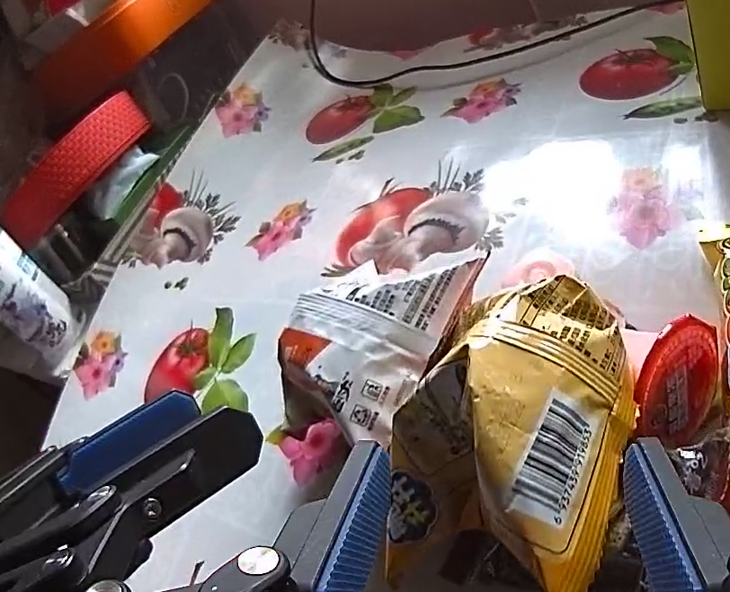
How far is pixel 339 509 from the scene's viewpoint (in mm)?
97

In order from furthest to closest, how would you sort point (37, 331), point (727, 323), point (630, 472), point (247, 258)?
1. point (37, 331)
2. point (247, 258)
3. point (727, 323)
4. point (630, 472)

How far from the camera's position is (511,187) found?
0.289 m

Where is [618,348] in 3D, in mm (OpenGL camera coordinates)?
(69, -14, -140)

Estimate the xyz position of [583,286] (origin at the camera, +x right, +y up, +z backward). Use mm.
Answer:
(62, 3, -149)

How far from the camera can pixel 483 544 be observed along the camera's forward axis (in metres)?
0.173

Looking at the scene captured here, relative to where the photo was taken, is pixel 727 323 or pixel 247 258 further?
pixel 247 258

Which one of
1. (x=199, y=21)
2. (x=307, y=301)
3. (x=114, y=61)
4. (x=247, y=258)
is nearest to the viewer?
(x=307, y=301)

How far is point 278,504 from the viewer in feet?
0.772

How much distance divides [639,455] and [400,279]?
113 millimetres

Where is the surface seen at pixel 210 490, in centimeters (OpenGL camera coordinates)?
(-4.3, -5.0, -13.9)

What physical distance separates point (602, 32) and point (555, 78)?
68 mm

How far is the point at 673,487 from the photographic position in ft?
0.282

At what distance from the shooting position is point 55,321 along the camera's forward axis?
485 millimetres

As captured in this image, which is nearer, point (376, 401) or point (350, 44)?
point (376, 401)

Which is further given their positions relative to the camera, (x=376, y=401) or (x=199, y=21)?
(x=199, y=21)

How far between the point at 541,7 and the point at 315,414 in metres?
0.501

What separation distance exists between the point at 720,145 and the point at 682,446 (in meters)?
0.176

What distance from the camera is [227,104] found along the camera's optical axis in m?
0.483

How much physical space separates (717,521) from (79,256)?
610 mm

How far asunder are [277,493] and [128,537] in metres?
0.132

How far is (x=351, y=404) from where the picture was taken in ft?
0.593

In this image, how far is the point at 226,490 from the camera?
258 mm
